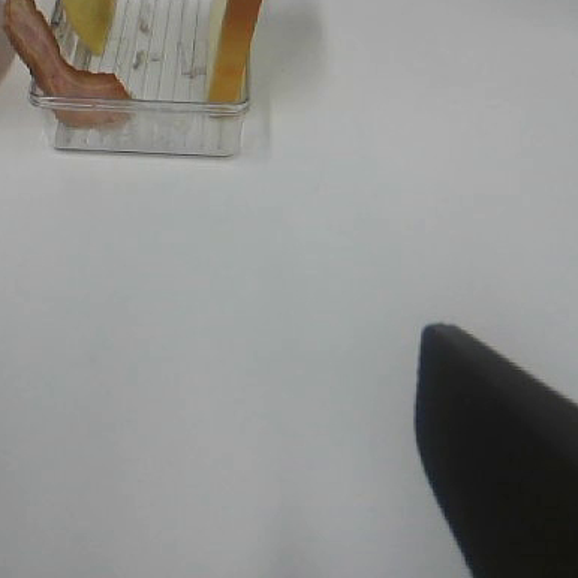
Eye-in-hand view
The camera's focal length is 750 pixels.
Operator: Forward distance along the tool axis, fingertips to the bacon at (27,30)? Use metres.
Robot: 0.342 m
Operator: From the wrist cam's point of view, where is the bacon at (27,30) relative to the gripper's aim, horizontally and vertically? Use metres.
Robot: 0.085 m left, 0.004 m up
